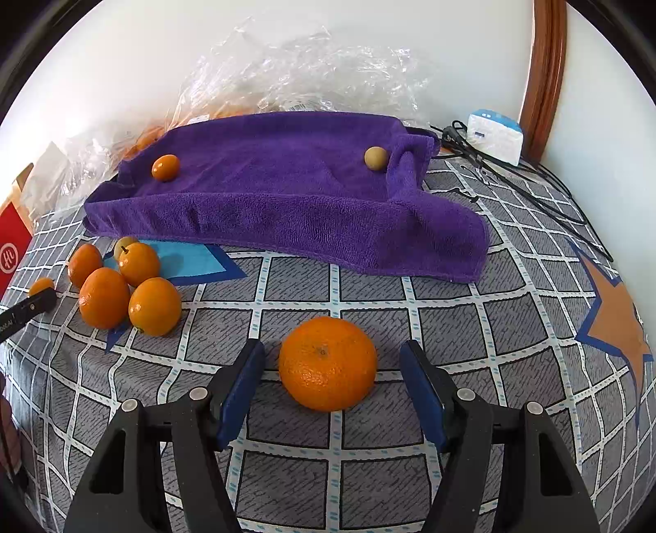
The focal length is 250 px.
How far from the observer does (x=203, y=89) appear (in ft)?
1.00

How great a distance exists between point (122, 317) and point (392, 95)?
0.43m

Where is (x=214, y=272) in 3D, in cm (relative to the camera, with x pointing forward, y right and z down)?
(15.2, -7.7, -0.4)

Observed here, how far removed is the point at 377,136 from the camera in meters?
0.25

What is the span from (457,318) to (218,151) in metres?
0.32

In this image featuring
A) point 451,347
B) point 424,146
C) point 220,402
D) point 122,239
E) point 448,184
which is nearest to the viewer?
point 220,402

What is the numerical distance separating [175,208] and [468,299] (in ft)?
0.67

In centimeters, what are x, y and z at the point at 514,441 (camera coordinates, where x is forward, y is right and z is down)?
(5.3, 5.9, 5.3)

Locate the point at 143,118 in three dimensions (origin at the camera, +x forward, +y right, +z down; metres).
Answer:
(0.352, -0.418, -0.356)

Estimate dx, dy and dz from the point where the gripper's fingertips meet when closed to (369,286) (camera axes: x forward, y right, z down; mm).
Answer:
(14, 20, -32)

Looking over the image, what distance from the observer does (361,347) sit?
0.320 ft

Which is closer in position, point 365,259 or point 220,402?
point 220,402

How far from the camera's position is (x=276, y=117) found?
10.64 inches

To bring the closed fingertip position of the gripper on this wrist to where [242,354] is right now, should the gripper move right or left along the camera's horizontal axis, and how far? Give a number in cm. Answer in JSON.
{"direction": "left", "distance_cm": 3.8}

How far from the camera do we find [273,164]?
0.764ft

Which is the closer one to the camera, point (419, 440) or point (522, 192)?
point (419, 440)

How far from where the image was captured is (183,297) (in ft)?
0.46

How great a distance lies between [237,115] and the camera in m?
0.31

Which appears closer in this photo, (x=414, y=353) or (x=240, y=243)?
(x=414, y=353)

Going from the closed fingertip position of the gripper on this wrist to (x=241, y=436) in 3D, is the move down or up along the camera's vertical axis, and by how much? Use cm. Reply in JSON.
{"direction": "down", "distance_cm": 3.4}

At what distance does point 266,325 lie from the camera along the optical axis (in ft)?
0.42

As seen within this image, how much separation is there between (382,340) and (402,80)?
372 millimetres

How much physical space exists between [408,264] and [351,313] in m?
0.04

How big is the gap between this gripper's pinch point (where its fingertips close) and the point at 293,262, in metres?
0.06

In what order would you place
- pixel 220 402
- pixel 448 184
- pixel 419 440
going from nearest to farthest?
1. pixel 220 402
2. pixel 419 440
3. pixel 448 184

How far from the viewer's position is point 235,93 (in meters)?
0.32

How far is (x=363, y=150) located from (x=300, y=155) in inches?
2.71
